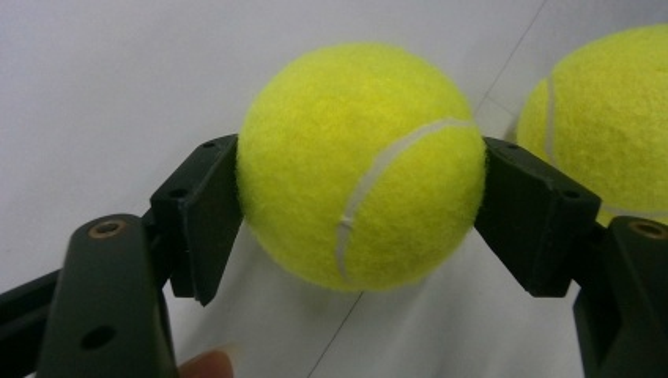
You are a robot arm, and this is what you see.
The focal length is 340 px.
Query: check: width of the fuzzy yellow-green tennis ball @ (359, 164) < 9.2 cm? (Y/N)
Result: Y
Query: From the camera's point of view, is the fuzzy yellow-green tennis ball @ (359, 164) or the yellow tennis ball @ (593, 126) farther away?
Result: yellow tennis ball
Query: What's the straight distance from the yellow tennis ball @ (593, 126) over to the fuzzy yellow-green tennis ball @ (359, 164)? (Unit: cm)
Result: 7.2
